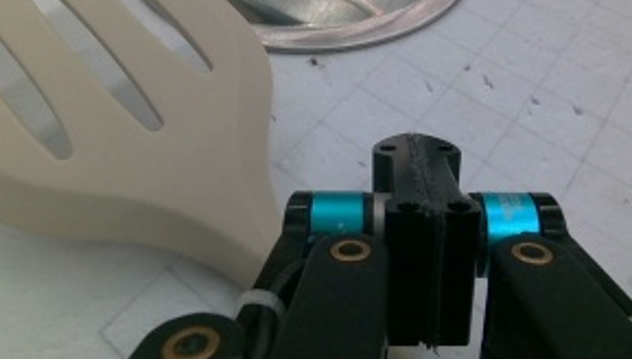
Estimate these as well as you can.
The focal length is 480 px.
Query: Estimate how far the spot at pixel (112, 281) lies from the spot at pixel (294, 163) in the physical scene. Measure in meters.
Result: about 0.055 meters
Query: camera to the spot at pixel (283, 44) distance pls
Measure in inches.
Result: about 6.4 inches
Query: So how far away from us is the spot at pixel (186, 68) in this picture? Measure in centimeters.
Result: about 12.4 centimeters
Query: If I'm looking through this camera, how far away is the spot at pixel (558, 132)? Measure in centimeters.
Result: about 14.4 centimeters
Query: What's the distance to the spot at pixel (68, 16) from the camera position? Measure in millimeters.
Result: about 176 millimeters
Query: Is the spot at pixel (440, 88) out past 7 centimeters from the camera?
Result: yes
